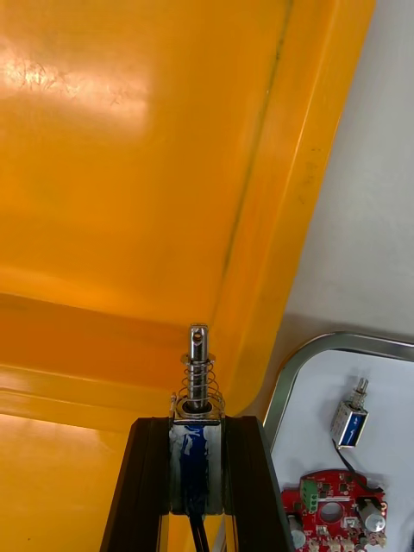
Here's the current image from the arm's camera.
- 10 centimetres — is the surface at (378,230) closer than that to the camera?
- no
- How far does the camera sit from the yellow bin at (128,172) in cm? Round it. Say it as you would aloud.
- twenty centimetres
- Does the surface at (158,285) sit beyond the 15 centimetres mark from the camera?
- yes
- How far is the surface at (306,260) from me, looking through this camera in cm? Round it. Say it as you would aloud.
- twenty-two centimetres
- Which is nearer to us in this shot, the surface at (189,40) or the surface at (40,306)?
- the surface at (189,40)
